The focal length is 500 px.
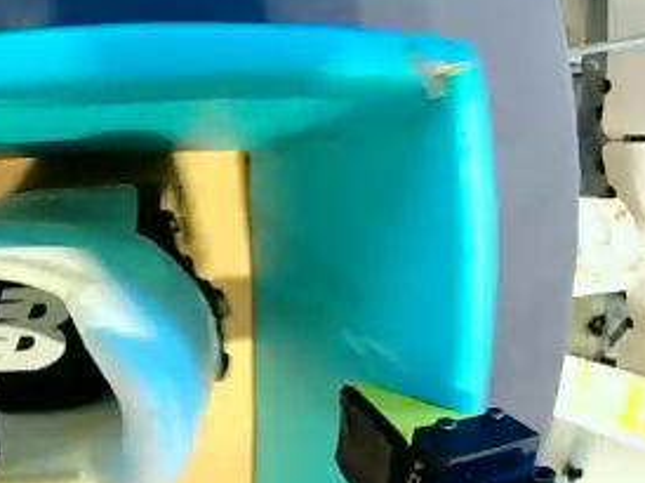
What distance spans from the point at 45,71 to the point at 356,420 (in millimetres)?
88

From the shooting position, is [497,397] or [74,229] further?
[497,397]

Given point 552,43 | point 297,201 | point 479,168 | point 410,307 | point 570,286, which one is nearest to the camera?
point 479,168

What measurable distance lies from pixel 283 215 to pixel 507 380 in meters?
0.219

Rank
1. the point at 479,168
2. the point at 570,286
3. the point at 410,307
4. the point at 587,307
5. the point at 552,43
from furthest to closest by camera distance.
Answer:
1. the point at 587,307
2. the point at 570,286
3. the point at 552,43
4. the point at 410,307
5. the point at 479,168

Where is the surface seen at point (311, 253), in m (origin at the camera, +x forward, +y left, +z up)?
(0.157, 0.003, -0.004)

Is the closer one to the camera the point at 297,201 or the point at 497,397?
the point at 297,201

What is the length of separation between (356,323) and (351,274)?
13 millimetres

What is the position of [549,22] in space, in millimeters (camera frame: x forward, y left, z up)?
(290, -164, 137)

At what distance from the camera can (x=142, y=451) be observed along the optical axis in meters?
0.085

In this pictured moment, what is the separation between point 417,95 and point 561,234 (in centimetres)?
26.6

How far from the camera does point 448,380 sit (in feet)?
0.318

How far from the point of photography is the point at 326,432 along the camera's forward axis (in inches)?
6.09

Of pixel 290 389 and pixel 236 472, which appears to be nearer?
pixel 290 389

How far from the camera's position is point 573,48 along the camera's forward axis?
1.350m

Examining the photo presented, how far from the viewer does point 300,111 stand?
0.373 feet

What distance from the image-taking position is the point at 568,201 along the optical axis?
1.023 feet

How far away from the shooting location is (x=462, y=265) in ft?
0.301

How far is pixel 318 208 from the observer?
0.487ft

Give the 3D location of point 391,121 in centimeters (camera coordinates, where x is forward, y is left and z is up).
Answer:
(10.7, -1.6, 2.6)

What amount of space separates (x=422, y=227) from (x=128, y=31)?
6.7 centimetres

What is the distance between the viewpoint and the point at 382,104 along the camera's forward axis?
0.333ft

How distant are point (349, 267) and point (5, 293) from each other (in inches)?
4.30
